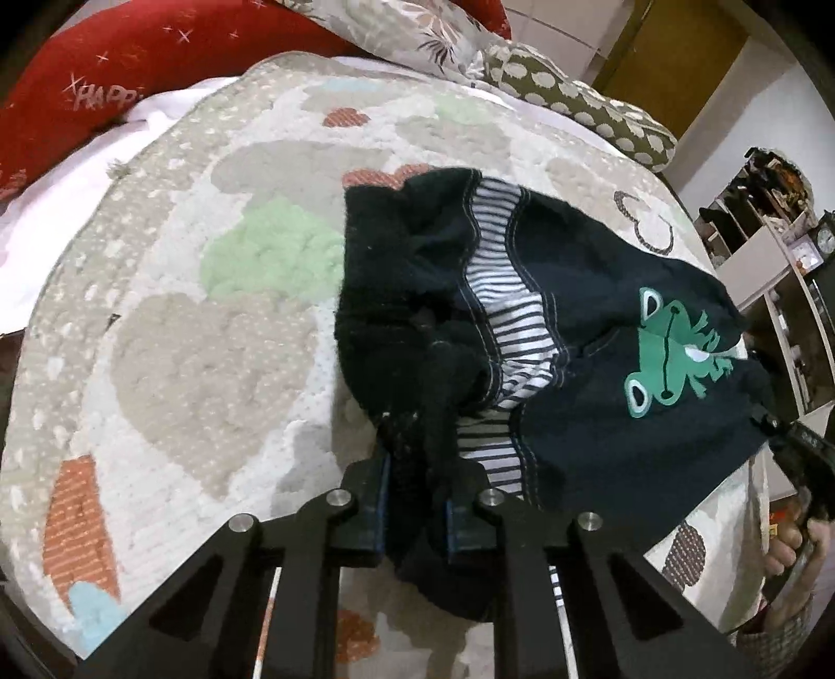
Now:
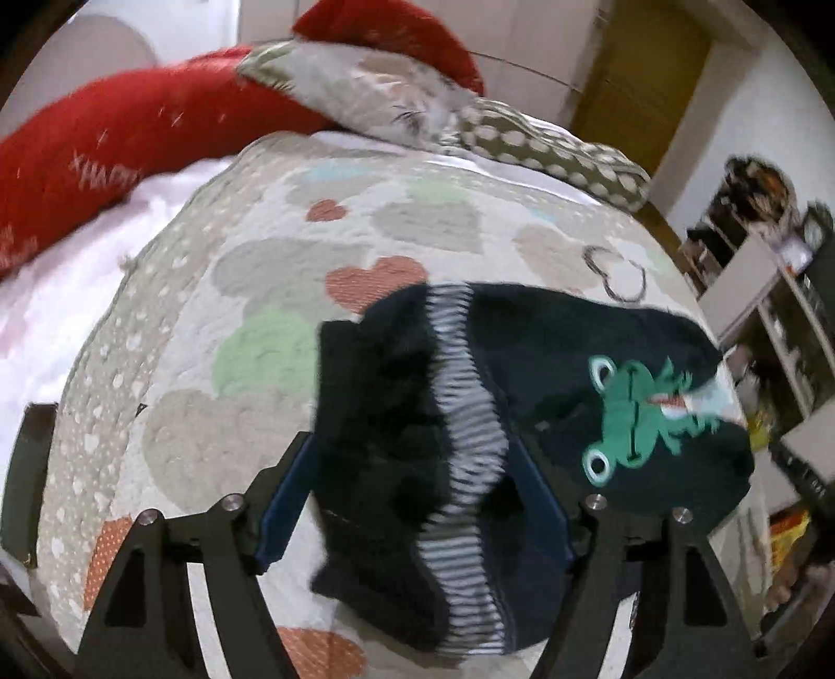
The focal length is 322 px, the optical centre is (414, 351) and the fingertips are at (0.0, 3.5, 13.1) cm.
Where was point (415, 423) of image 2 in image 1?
[458, 313]
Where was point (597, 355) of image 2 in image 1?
[646, 287]
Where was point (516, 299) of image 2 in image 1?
[563, 215]
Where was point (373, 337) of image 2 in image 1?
[417, 210]
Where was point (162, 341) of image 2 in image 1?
[145, 244]
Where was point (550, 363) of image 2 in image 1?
[593, 285]
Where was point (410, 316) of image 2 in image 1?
[458, 200]
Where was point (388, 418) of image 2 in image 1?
[429, 303]
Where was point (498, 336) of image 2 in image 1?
[542, 248]
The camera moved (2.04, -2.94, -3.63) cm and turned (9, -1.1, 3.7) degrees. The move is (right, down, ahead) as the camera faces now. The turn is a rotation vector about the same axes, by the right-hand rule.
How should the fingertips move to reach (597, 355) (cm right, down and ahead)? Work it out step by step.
In image 1: (646, 287)
Lens distortion: too large to triangulate
Depth by eye ≈ 23.3 cm
Right of the camera ≈ 15.0 cm
Down from the camera ≈ 0.4 cm
From the fingertips = (right, down, depth) - fingertips = (15.0, 0.4, 23.3) - (0.0, 3.5, 13.1) = (15.0, -3.1, 10.2) cm
Would closing now pinch that exact spot? no
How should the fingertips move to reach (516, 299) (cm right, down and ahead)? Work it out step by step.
In image 1: (563, 215)
Lens distortion: too large to triangulate
Depth by eye ≈ 25.6 cm
Right of the camera ≈ 8.5 cm
Down from the camera ≈ -4.3 cm
From the fingertips = (right, down, depth) - fingertips = (8.5, -4.3, 25.6) - (0.0, 3.5, 13.1) = (8.5, -7.8, 12.5) cm
Would closing now pinch that exact spot? no
